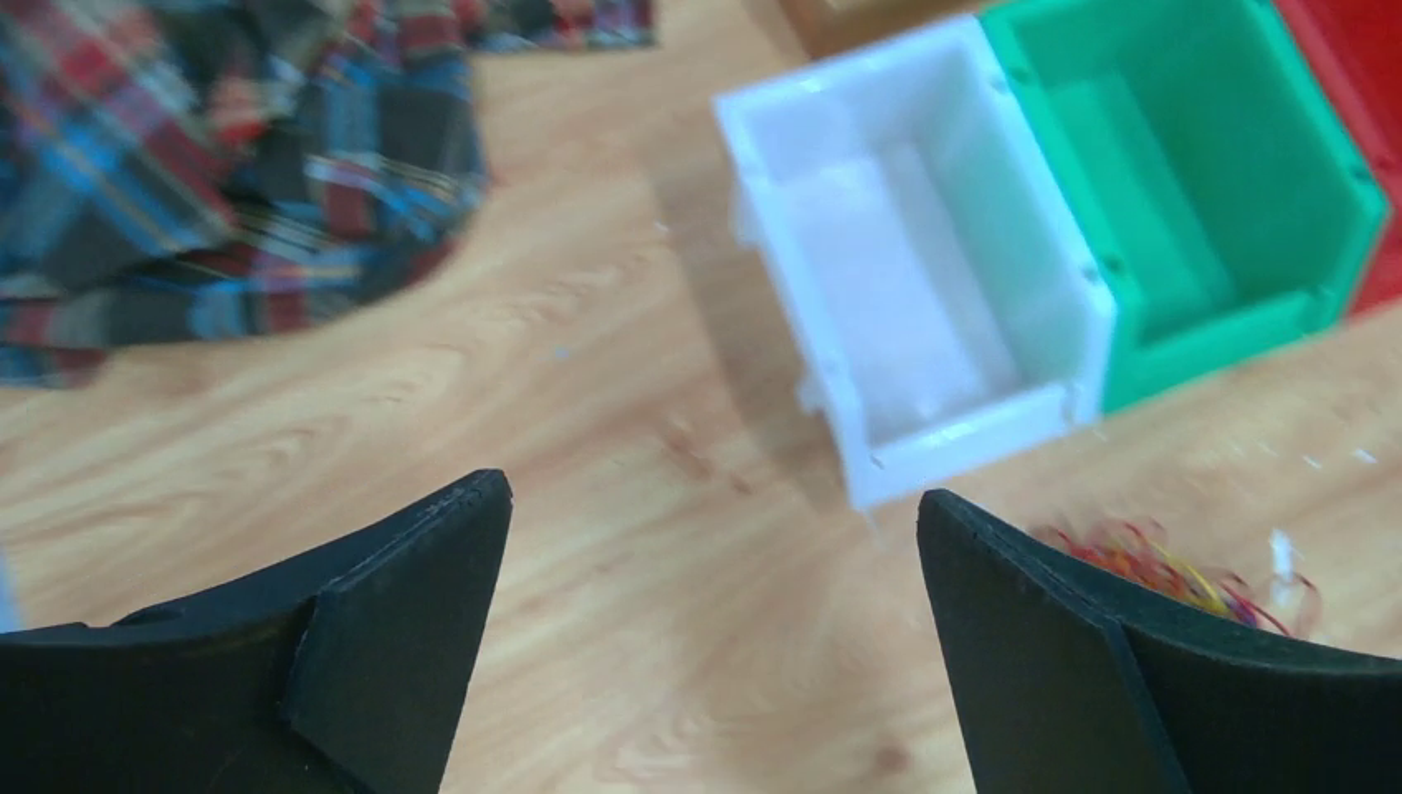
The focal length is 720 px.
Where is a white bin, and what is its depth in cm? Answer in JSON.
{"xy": [903, 214], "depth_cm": 36.9}
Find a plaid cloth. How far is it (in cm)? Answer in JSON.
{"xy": [245, 174], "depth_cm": 35.1}
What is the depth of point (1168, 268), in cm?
36.3
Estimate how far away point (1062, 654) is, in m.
0.09
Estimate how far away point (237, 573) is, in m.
0.34
